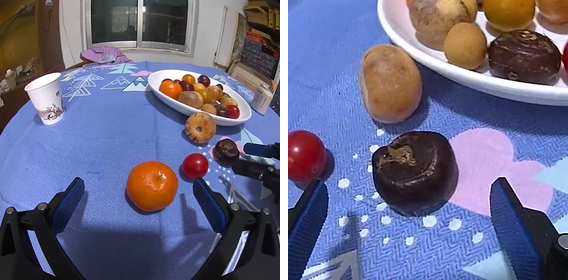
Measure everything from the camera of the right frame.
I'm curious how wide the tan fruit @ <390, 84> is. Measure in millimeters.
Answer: 35 mm
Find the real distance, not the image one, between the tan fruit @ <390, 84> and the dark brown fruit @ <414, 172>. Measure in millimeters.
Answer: 48 mm
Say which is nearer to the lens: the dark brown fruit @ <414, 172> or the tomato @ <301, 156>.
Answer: The dark brown fruit
